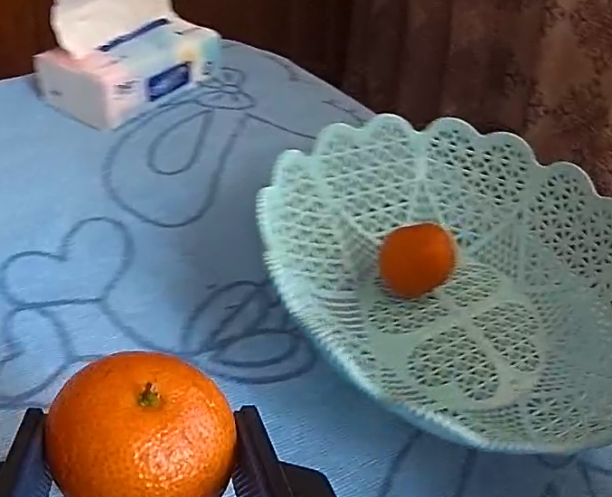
How far does the point at (588, 134) lie from the point of view of this shot? Measure in centimeters. -> 80.7
How far does the point at (49, 249) lie from the point of view of this shot? Measure in centimeters. -> 27.6
How far does the point at (556, 409) lie from the point of view of this shot? Measure in centimeters. -> 23.1
How far does the point at (345, 385) lie from the point of view of this shot? Measure in centimeters. -> 24.0
